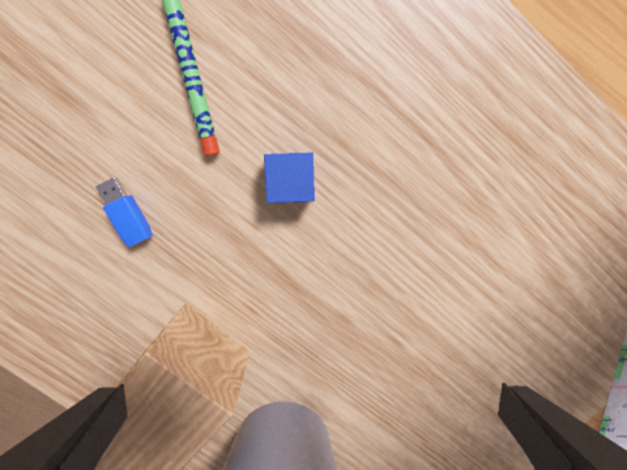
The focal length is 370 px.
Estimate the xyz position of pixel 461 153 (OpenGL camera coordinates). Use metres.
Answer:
(0.084, 0.046, -0.212)

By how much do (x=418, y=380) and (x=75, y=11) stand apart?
0.949ft

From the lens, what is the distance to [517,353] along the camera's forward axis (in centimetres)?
23.9

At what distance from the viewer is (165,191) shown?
0.696 ft

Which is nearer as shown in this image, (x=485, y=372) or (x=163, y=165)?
(x=163, y=165)

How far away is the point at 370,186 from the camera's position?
0.214 meters

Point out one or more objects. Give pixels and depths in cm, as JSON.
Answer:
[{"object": "USB stick", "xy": [123, 212], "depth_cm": 20.4}, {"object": "pen", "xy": [191, 76], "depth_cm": 19.1}, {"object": "cube", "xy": [289, 178], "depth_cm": 18.8}, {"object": "block", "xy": [178, 394], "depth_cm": 17.4}]

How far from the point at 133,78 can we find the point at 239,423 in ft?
0.720

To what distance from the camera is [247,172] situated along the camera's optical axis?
21.1 centimetres

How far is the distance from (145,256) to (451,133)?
0.625 feet

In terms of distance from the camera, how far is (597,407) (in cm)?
24.9

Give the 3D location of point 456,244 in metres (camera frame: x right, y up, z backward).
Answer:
(0.085, -0.006, -0.223)

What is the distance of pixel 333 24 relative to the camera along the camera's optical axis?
0.196m

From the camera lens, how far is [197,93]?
0.634ft

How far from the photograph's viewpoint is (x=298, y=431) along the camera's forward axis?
0.215m

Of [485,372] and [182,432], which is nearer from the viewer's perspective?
[182,432]

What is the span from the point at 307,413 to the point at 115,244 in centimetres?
15.8

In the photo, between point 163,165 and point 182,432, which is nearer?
point 182,432
